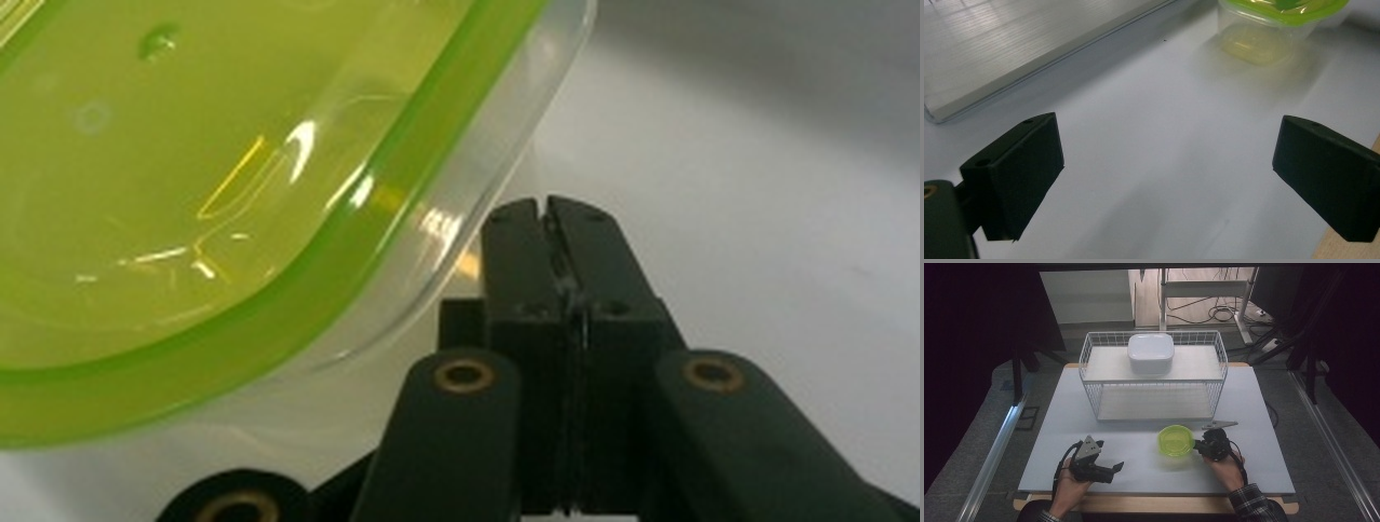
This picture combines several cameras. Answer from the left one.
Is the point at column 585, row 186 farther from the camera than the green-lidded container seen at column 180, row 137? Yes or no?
No.

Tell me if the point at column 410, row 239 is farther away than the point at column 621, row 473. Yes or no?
Yes.

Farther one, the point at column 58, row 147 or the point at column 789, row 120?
The point at column 58, row 147.

